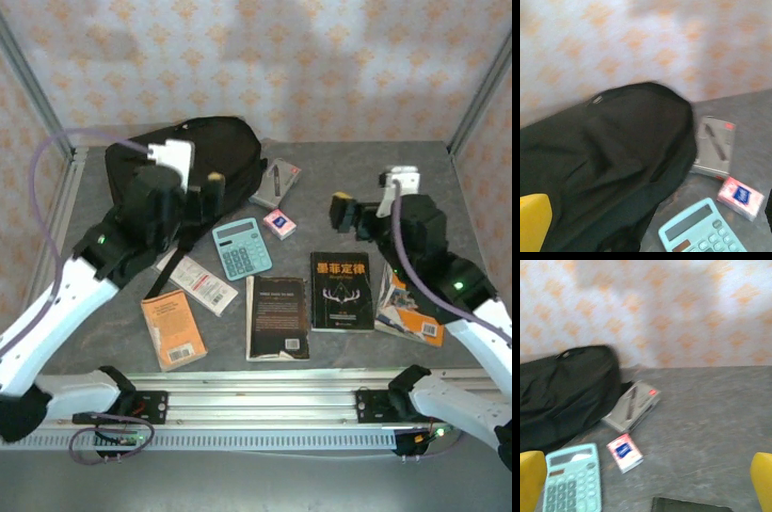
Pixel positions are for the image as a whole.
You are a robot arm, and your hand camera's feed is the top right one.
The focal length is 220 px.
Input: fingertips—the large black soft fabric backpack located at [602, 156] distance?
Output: 0.331 m
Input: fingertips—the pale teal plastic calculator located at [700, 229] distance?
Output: 0.349 m
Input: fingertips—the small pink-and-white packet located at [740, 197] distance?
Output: 0.391 m
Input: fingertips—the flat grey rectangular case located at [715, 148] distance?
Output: 0.432 m
